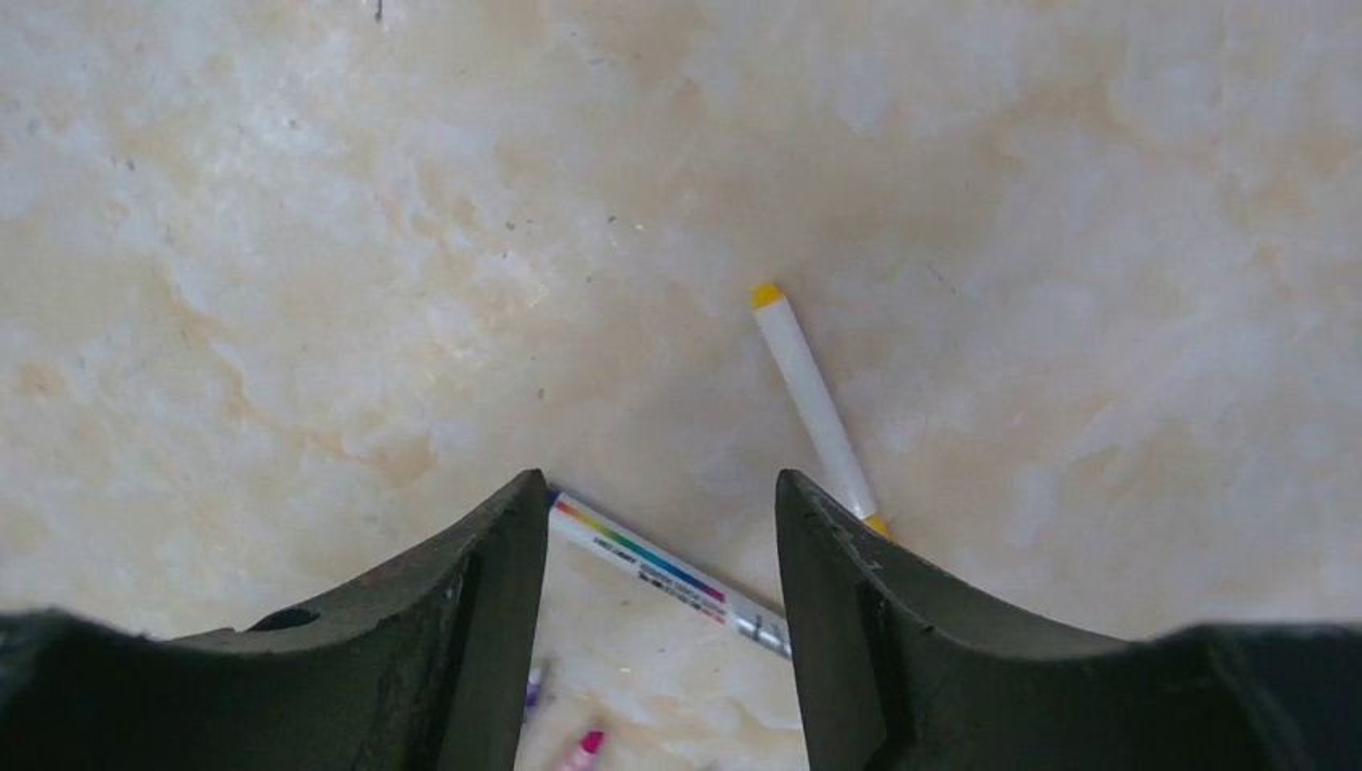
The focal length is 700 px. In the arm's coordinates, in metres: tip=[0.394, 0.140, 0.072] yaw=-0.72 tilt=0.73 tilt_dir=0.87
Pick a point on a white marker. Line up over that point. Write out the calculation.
White marker: pixel (773, 312)
Spot straight below the gripper: (668, 434)
Gap right in the image ~ 0.029 m
Gap up in the image ~ 0.036 m
Image right, in the arm's axes = (cos(yaw), sin(yaw)) = (cos(-0.72), sin(-0.72)) = (0.752, -0.659)
Image up, in the arm's axes = (-sin(yaw), cos(yaw)) = (0.659, 0.752)
Move = gap right * image right + gap up * image up = 0.029 * (0.752, -0.659) + 0.036 * (0.659, 0.752) = (0.046, 0.008) m
New position = tip + move = (0.394, 0.140) + (0.046, 0.008) = (0.440, 0.148) m
Length of the move = sqrt(0.046**2 + 0.008**2) = 0.047 m
Lined up before moving (within 0.02 m)? 0.047 >= 0.02, so no
